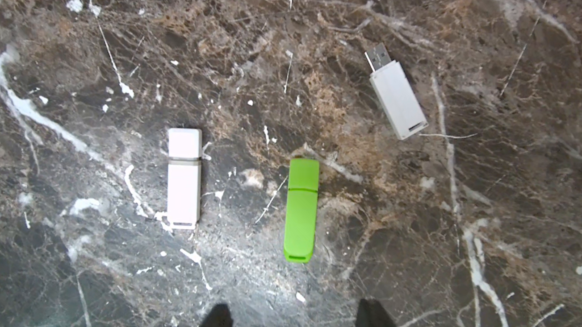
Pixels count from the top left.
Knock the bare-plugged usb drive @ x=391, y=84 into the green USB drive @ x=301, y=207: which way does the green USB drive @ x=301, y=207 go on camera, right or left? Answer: left
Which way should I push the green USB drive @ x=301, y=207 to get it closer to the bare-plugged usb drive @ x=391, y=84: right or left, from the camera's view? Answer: right
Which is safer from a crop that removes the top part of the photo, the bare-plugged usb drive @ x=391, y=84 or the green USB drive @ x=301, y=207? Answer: the green USB drive
